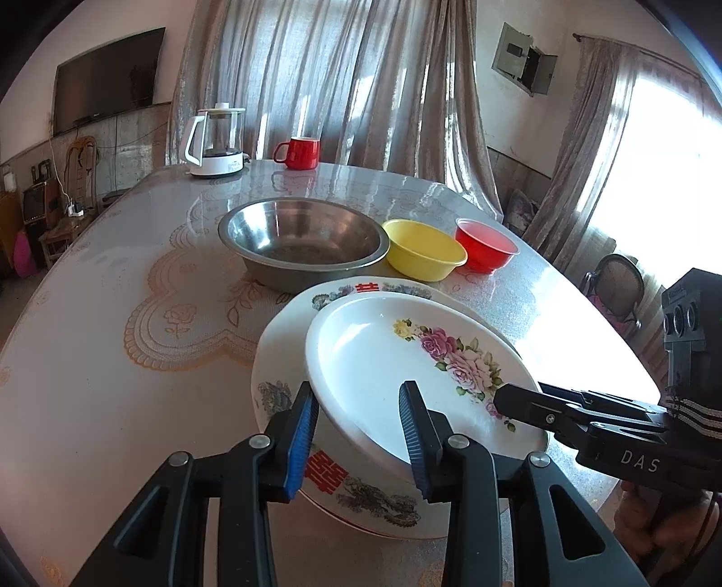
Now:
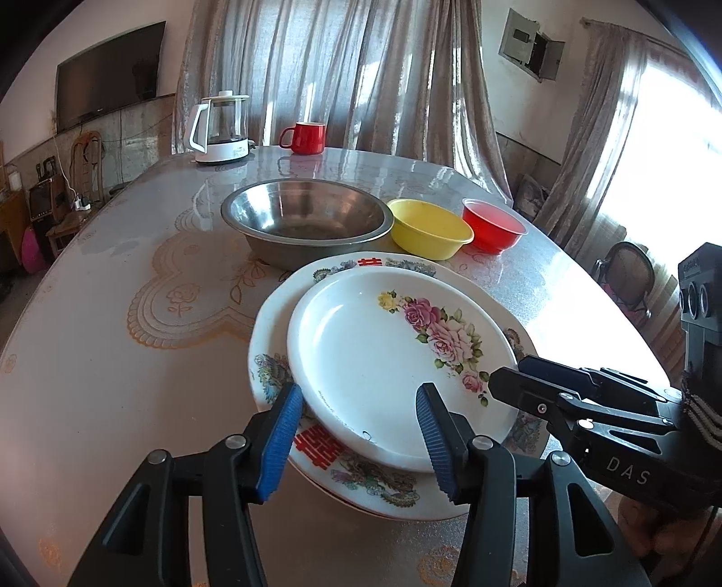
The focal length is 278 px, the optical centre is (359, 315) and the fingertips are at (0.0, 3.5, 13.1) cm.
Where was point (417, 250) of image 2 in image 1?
[412, 273]
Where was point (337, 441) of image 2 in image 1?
[340, 467]
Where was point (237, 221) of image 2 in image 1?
[234, 242]
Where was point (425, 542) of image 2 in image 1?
[425, 558]
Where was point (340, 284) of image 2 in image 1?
[349, 310]
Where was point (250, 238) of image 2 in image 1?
[247, 260]
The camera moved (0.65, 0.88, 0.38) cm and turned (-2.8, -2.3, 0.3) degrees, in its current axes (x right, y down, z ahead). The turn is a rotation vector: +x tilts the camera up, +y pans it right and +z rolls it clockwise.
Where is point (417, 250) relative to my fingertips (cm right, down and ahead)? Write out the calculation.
Same point in image 1: (412, 273)
Lens distortion: small
Corrected for the turn = (412, 273) rotated by (2.8, 2.3, -0.3) degrees = (424, 258)
Shift in y = 258 − 250 = 8 px, too small to triangulate
Estimated depth ≈ 31.0 cm
Right of the camera ≈ 6.8 cm
Down from the camera ≈ -7.4 cm
Offset = (right, down, depth) − fingertips = (6.8, -7.4, 31.0) − (0.0, 3.5, 13.1) = (6.8, -10.9, 17.9) cm
If I closed now, would that point be between the fingertips? no
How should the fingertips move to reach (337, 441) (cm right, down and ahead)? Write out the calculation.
Same point in image 1: (340, 467)
Lens distortion: large, but it mostly cancels out here
Corrected for the turn = (340, 467) rotated by (2.8, 2.3, -0.3) degrees = (352, 450)
Shift in x = 352 − 337 = 15 px
Pixels from centre = 352 − 359 = -7 px
Depth = (focal length × move right − pixels from centre × move ahead) / shift = (278 × 0.65 − (-7) × 0.38) / 15 = (180.7 − (-2.66)) / 15 = 183.36 / 15 = 12.2 cm
Right of the camera ≈ -1.0 cm
Down from the camera ≈ 6.1 cm
Offset = (right, down, depth) − fingertips = (-1.0, 6.1, 12.2) − (0.0, 3.5, 13.1) = (-1.0, 2.6, -0.9) cm
If I closed now, would that point be between the fingertips? no
